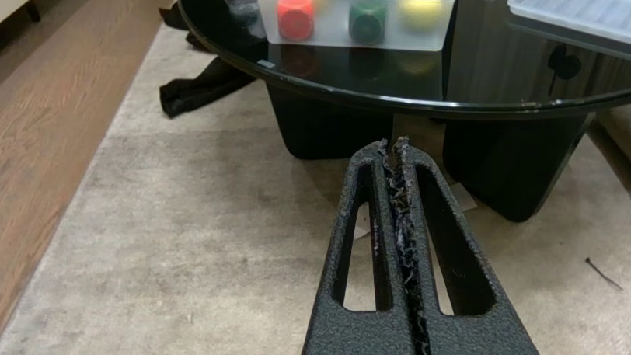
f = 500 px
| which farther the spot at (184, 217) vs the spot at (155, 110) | the spot at (155, 110) |
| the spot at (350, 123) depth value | 1.09 metres |
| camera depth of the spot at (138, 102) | 1.39 metres |
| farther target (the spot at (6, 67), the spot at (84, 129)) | the spot at (6, 67) |
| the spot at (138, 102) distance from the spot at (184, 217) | 0.49 metres |
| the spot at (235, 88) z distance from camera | 1.41 metres |
